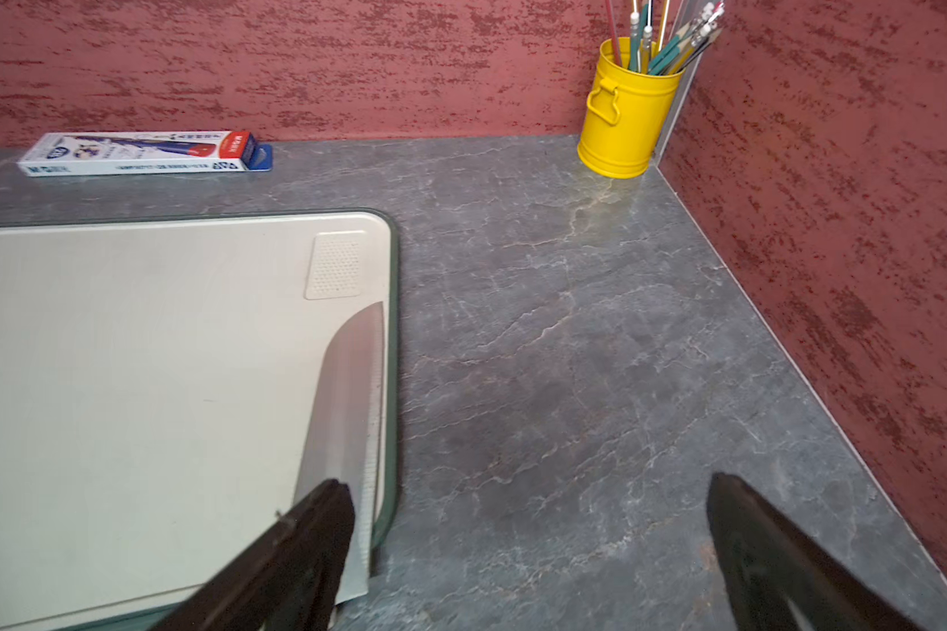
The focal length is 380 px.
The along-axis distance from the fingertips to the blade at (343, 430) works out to 121 mm.
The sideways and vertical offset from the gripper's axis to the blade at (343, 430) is 120 mm to the left and 104 mm down.
